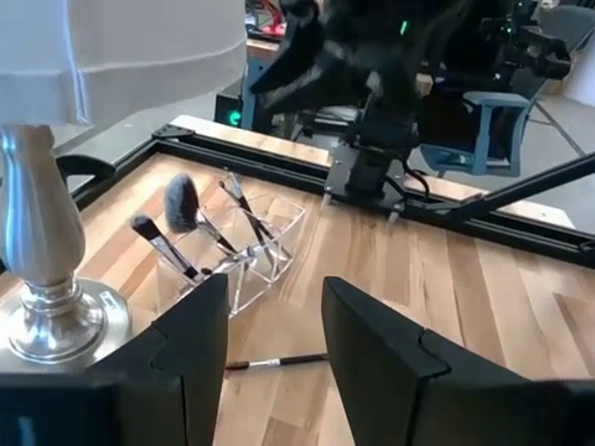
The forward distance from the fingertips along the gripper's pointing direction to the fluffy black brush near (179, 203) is 25.4 centimetres.
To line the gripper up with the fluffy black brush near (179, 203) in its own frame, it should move 7.3 centimetres left and 5.1 centimetres down.
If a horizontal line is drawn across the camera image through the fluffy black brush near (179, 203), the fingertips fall below it.
